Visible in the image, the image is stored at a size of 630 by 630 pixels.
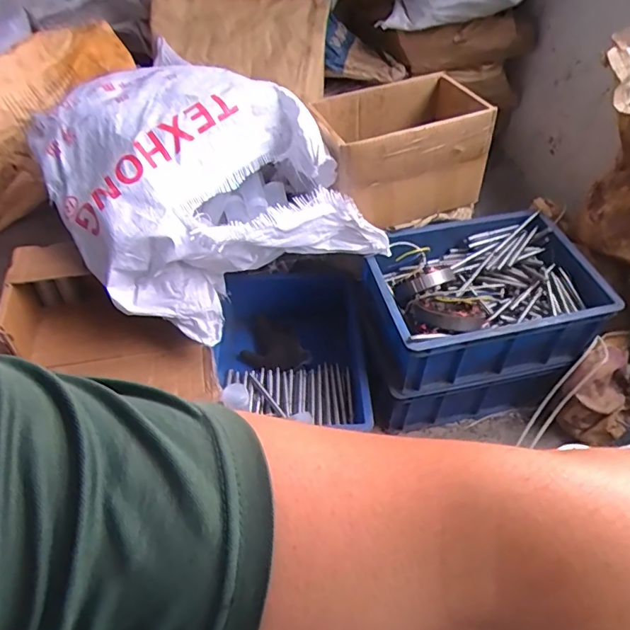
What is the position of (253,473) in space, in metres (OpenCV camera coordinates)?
(-0.024, 0.061, 0.196)

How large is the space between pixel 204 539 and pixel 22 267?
0.937 m

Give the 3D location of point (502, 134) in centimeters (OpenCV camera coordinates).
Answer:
(62.8, -60.2, 169.9)

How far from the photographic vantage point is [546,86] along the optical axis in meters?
1.468

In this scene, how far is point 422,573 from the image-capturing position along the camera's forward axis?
18.1 cm

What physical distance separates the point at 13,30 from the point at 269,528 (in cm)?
184.8

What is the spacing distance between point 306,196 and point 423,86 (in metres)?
0.422

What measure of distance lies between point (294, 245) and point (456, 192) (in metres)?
0.388

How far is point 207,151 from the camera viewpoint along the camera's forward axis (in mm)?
936

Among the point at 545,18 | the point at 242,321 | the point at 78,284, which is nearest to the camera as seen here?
the point at 78,284

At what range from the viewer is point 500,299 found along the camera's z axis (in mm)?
1008

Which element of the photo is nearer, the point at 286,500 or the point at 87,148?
the point at 286,500

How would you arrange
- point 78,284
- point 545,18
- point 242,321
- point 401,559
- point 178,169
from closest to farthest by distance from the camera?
point 401,559 < point 178,169 < point 78,284 < point 242,321 < point 545,18

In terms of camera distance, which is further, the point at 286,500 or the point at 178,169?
the point at 178,169

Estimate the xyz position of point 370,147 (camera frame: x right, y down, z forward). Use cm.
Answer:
(9.9, -29.7, 90.2)

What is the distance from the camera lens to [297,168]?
0.975m

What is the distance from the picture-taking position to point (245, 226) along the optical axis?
0.822m

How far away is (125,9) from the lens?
5.022 ft

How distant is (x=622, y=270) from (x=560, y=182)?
0.573 m

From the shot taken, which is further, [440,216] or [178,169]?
[440,216]

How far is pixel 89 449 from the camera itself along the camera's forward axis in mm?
182

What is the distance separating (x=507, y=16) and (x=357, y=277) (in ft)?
2.992

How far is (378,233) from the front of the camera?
97.6cm
